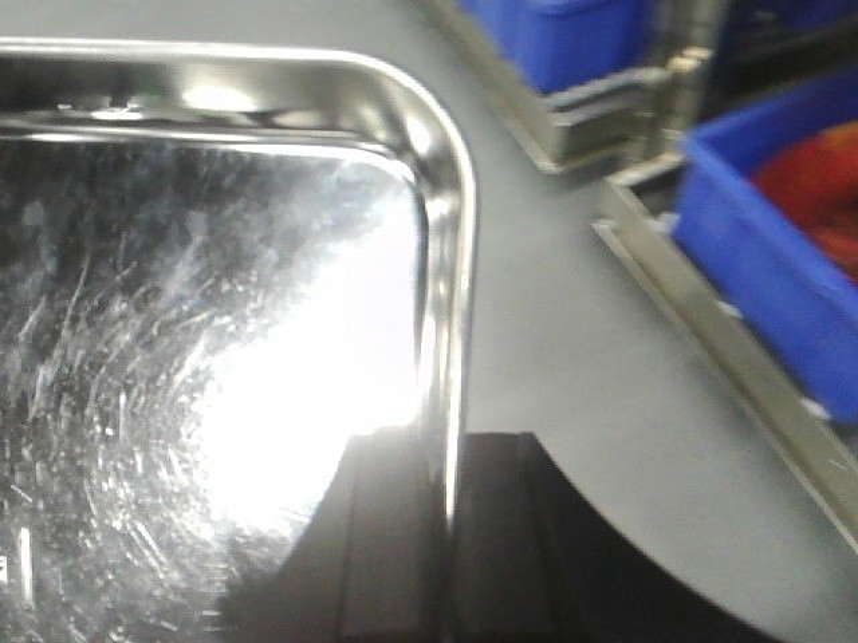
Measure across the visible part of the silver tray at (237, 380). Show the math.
True span ≈ 13.2 cm
Edges: (237, 46), (237, 584)
Apparent span = 584 - 46 = 538 px
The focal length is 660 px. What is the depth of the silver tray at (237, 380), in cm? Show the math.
Distance = focal length * true span / apparent span = 660 * 13.2 / 538 = 16.2 cm
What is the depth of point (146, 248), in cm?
17.1
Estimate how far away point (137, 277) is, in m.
0.169
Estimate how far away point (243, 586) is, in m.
0.149
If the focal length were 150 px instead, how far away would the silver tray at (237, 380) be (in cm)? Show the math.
Distance = focal length * true span / apparent span = 150 * 13.2 / 538 = 3.7 cm
